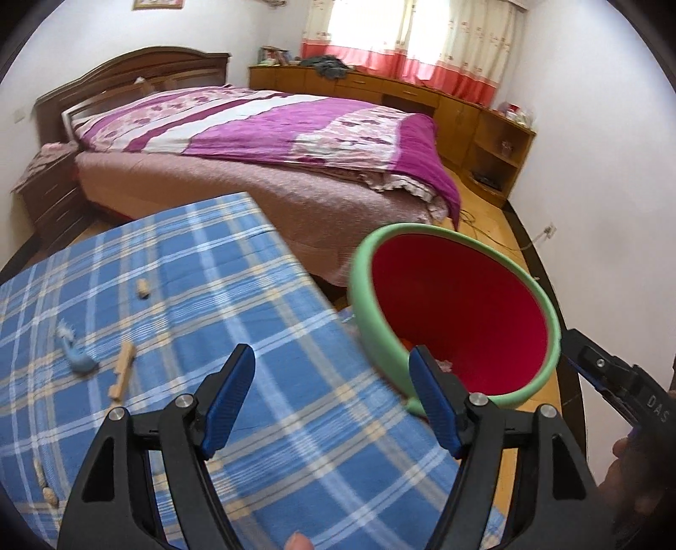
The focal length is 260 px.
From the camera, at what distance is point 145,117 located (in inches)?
41.71

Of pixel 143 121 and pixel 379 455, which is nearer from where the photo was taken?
pixel 379 455

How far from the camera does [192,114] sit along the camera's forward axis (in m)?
1.128

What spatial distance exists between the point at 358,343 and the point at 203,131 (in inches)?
38.35

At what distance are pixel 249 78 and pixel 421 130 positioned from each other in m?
2.718

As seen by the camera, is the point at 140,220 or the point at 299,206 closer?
the point at 140,220

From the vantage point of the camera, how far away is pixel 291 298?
245 mm

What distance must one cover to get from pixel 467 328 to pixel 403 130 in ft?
3.207

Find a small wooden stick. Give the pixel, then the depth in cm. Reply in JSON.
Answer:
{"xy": [123, 375], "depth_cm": 14.7}

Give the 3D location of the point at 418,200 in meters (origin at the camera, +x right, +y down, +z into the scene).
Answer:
(0.210, -0.199, 0.610)

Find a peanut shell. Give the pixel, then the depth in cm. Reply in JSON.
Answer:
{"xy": [143, 289], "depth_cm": 21.3}

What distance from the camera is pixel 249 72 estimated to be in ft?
7.837

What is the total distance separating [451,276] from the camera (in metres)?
0.354

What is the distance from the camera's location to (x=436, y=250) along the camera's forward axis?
1.103 ft

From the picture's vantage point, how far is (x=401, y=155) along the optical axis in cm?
62.7

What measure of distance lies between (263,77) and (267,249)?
3365mm

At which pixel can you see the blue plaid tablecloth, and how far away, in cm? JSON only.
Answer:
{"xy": [178, 296], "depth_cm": 22.2}

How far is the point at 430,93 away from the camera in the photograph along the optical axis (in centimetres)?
210.0

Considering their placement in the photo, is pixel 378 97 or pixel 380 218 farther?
pixel 378 97

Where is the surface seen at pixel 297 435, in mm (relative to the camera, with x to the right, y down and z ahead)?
(-26, 108, 157)

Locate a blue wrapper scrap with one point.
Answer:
(76, 353)

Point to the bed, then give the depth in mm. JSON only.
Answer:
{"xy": [262, 140], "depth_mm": 695}
